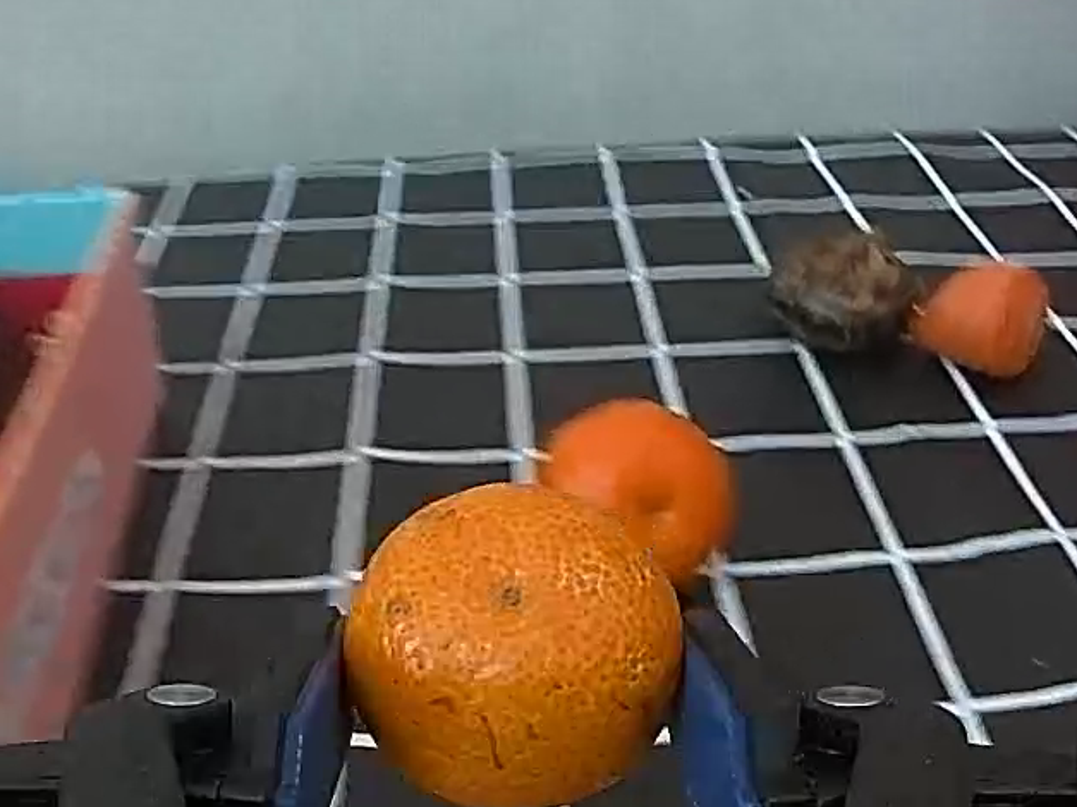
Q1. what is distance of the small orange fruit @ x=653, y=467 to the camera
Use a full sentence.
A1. The camera's distance to the small orange fruit @ x=653, y=467 comes out to 24.5 centimetres.

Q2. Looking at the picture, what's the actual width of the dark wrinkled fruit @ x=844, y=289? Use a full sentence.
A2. For the dark wrinkled fruit @ x=844, y=289, the width is 3.6 centimetres.

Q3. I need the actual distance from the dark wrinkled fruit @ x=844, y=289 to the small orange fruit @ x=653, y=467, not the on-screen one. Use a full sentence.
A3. Measured in 3D, the distance from the dark wrinkled fruit @ x=844, y=289 to the small orange fruit @ x=653, y=467 is 11.6 centimetres.

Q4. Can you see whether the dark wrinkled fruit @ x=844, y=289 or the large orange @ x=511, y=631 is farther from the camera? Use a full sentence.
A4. Depth comparison of the dark wrinkled fruit @ x=844, y=289 and the large orange @ x=511, y=631: the farther is the dark wrinkled fruit.

